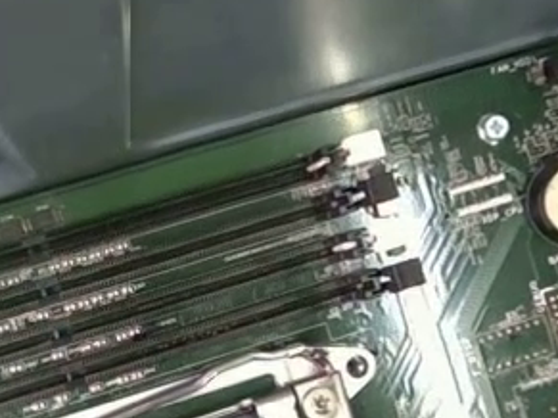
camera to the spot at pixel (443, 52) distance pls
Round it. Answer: Its depth is about 19 cm.
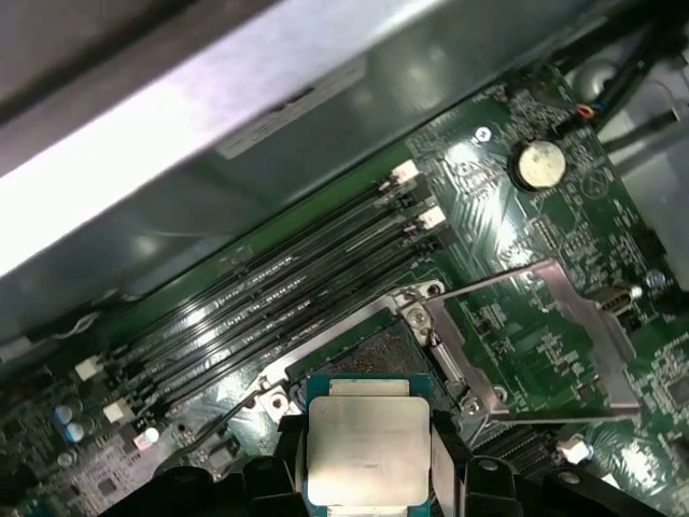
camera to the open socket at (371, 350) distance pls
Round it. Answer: Its depth is about 18 cm.
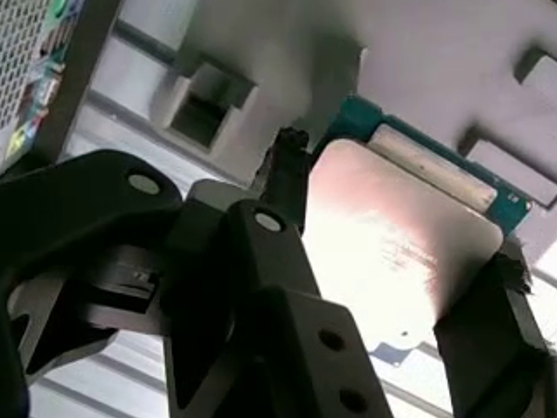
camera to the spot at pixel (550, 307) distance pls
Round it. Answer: Its depth is about 39 cm.
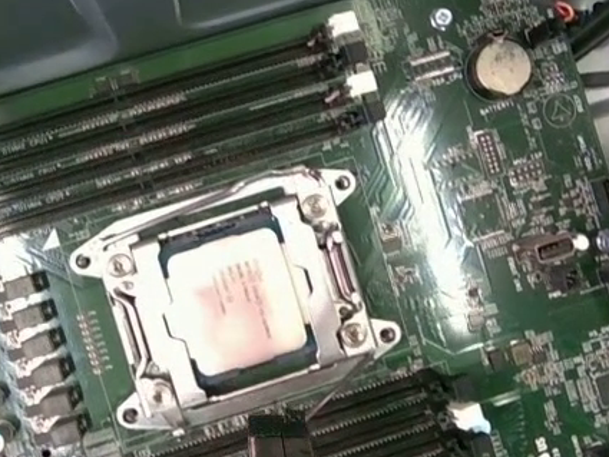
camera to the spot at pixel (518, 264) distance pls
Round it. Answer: Its depth is about 21 cm.
